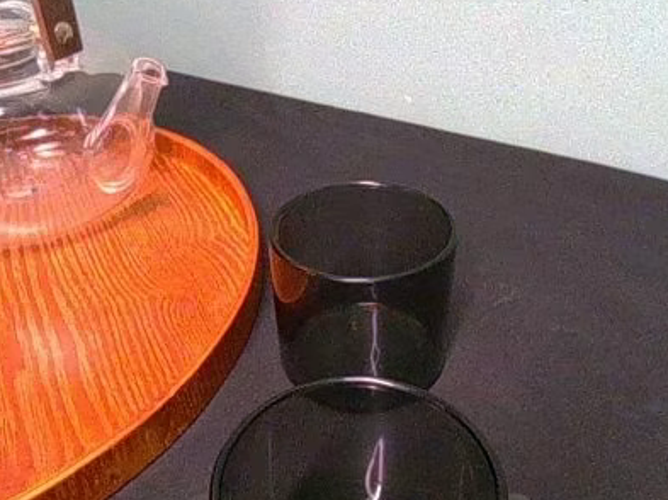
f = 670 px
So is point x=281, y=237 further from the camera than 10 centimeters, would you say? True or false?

True.

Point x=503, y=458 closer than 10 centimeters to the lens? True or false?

False.

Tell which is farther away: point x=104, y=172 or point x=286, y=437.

Point x=104, y=172 is the more distant one.

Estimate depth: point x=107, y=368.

It's 25.4 centimeters away.

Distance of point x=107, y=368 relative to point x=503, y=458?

That's roughly 15.0 centimeters.

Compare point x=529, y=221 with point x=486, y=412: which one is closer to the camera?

Point x=486, y=412 sits closer.

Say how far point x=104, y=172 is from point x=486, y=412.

I get 20.4 centimeters.

